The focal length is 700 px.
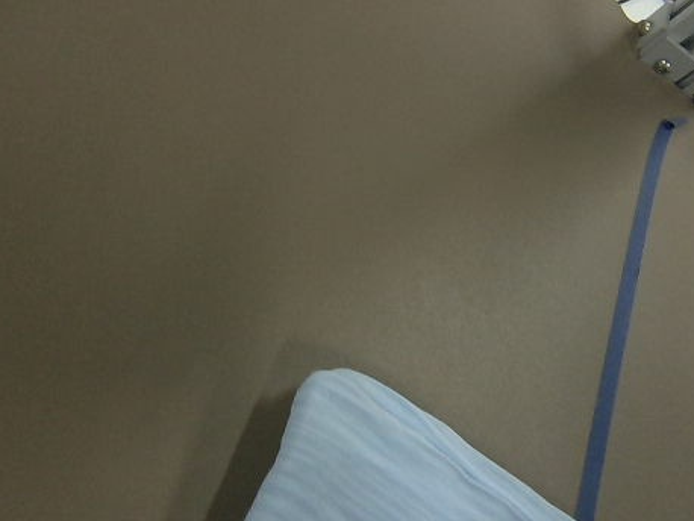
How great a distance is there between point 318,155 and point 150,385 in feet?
0.382

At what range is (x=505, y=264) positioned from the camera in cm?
31.8

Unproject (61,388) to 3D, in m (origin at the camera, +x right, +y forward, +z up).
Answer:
(-0.089, 0.228, -0.040)

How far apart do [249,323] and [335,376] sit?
3.7 cm

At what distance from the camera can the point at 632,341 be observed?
334mm

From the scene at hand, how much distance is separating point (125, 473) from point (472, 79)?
9.44 inches

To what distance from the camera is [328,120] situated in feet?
1.004

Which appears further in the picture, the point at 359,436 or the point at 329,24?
the point at 329,24

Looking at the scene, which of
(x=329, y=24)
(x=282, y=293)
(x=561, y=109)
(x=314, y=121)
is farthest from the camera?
(x=561, y=109)

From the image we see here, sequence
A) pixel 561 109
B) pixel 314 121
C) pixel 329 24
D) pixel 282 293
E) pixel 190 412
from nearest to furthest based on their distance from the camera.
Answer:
pixel 190 412
pixel 282 293
pixel 314 121
pixel 329 24
pixel 561 109

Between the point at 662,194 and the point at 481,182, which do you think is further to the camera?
the point at 662,194

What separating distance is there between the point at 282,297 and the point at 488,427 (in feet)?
0.328

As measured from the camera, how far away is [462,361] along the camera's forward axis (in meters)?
0.291

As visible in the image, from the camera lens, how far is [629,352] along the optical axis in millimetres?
331

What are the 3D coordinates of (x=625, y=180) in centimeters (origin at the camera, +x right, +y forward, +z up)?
(15.0, 37.1, 4.3)

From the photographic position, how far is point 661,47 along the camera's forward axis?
1.292ft

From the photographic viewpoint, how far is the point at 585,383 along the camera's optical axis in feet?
1.029

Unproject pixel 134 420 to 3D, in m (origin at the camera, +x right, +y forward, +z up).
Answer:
(-0.068, 0.233, -0.052)

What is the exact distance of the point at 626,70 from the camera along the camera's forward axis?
0.404 meters

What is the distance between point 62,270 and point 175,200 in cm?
4.7

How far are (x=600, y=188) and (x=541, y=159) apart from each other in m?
0.038

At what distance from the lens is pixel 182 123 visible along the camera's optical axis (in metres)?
0.277

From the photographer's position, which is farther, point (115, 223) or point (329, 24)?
point (329, 24)
